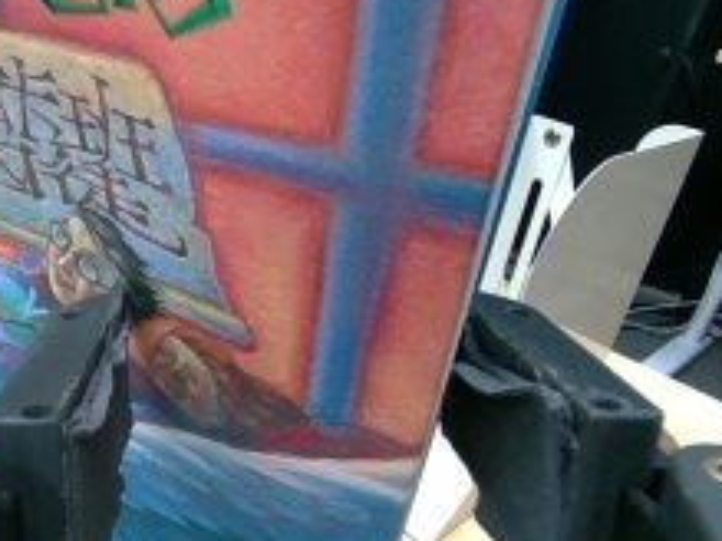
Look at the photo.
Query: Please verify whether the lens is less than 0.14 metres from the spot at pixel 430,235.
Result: Yep
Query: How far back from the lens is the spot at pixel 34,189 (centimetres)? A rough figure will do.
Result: 9 centimetres
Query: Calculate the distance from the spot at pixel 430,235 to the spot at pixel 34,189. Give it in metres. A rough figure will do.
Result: 0.05 metres
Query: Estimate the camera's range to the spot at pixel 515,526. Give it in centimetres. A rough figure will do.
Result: 9 centimetres
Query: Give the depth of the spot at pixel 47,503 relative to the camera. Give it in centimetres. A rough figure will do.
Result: 7 centimetres
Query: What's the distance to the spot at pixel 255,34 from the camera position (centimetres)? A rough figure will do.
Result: 8 centimetres
